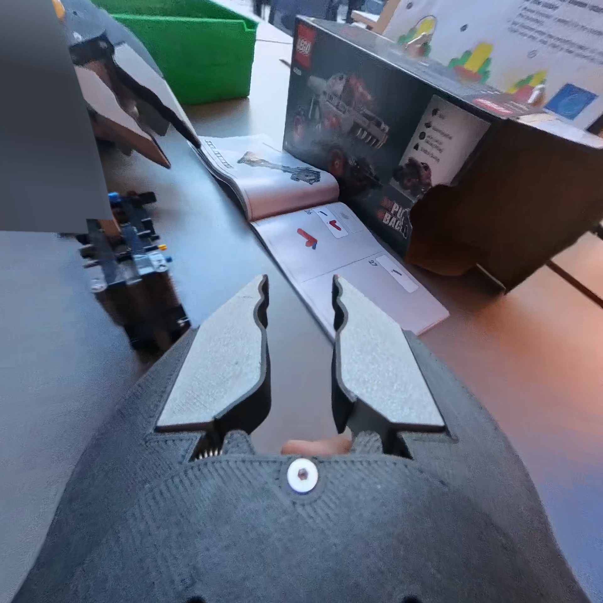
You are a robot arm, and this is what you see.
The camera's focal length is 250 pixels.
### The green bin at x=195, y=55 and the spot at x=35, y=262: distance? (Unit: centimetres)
37.8 cm.

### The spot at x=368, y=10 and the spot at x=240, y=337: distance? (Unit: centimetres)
628.8 cm.

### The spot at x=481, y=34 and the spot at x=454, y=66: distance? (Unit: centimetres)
3.3 cm.

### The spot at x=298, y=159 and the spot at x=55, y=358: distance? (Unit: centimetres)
35.5 cm.

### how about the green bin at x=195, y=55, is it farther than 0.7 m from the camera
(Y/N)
N.

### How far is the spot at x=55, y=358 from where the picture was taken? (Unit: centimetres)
17.0 cm.

